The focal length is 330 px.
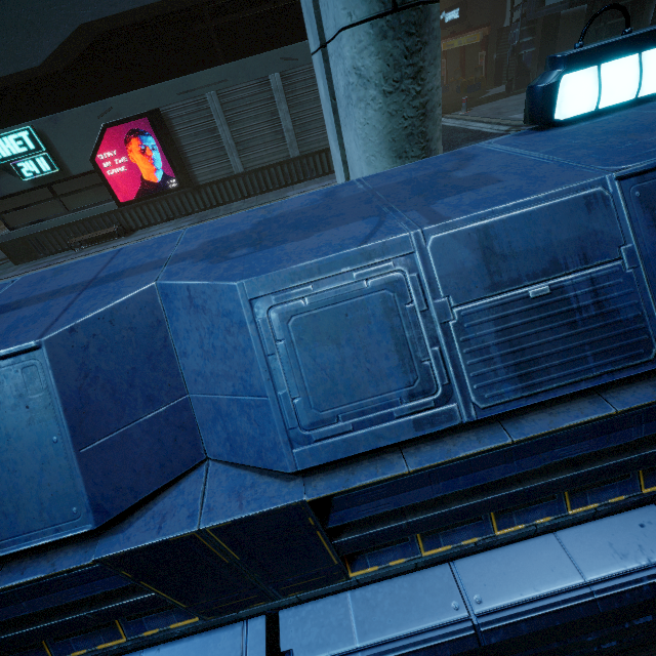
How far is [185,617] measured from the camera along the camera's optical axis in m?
2.15

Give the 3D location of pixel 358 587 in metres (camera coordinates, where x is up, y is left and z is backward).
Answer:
(-1.82, -0.21, -2.30)

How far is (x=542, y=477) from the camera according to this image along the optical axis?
1.88m

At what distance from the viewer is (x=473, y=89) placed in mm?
18734

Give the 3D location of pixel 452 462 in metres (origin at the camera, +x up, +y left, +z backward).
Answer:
(-0.70, -0.65, -1.70)

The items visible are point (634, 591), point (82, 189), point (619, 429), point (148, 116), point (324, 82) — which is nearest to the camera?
point (619, 429)

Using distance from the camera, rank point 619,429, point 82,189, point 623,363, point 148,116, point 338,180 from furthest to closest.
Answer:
1. point 82,189
2. point 148,116
3. point 338,180
4. point 619,429
5. point 623,363

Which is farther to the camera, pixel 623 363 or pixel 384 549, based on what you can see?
pixel 384 549

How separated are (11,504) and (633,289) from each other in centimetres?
308

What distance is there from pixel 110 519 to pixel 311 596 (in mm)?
1470

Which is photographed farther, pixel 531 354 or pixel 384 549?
pixel 384 549

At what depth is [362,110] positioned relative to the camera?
2.73m

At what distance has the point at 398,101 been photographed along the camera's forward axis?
264 cm

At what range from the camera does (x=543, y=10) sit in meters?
13.0

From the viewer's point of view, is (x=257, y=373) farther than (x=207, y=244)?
No

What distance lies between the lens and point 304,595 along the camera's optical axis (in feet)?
7.26

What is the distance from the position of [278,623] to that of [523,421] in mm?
2386

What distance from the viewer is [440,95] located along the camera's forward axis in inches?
110

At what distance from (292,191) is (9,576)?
1057 cm

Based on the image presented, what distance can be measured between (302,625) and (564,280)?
266 centimetres

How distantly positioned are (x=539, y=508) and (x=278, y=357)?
201 centimetres

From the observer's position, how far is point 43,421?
154cm

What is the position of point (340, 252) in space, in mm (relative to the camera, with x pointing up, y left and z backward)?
(354, -60, -1540)
